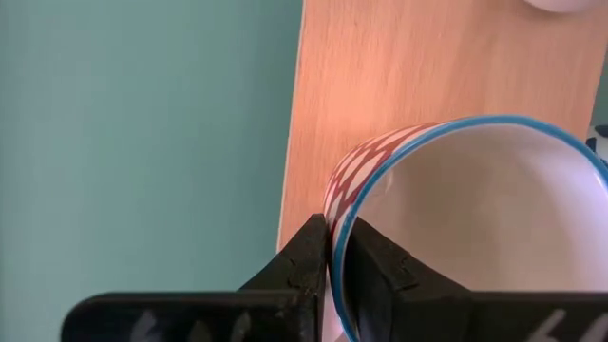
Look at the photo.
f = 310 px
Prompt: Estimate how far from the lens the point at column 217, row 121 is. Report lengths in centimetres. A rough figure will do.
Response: 31

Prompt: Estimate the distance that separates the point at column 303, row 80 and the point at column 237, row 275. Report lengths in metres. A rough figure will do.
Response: 0.24

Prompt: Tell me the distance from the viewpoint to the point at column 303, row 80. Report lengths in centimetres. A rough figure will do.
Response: 17

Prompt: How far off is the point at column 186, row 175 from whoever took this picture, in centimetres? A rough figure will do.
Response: 31

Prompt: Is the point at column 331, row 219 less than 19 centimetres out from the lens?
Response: Yes.

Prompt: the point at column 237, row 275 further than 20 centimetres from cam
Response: Yes.

